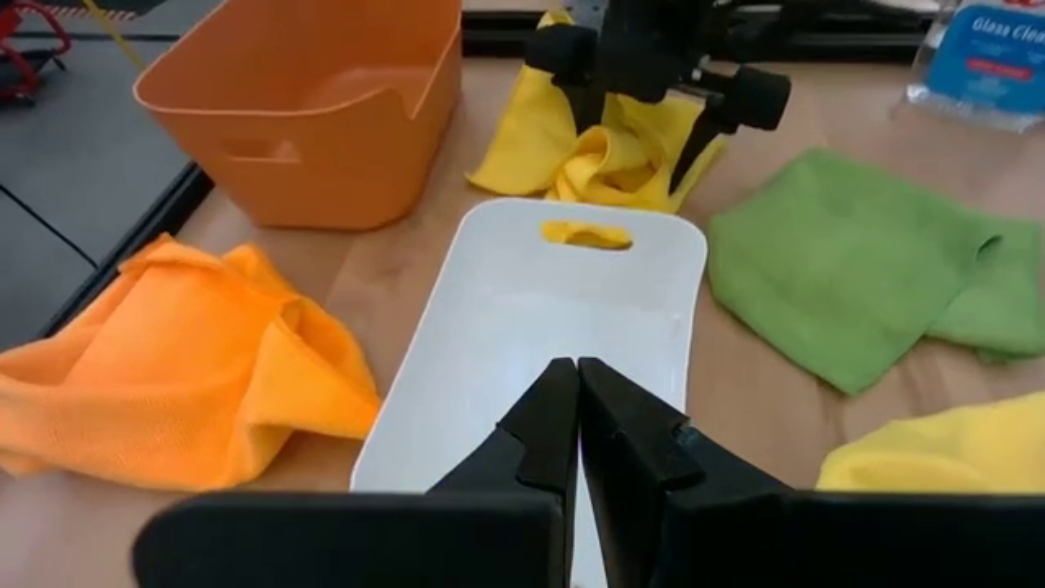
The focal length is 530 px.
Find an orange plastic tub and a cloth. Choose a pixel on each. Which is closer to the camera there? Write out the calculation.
Orange plastic tub: at (302, 90), depth: about 52.5 cm
Cloth: at (608, 165), depth: about 38.3 cm
Comparison: 38.3 < 52.5
Closer to the camera: cloth
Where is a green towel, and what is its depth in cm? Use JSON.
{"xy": [858, 263], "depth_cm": 34.0}
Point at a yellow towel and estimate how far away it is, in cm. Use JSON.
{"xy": [916, 459], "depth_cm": 21.9}
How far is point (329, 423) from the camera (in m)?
0.27
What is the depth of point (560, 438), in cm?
7.1
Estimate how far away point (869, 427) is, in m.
0.29
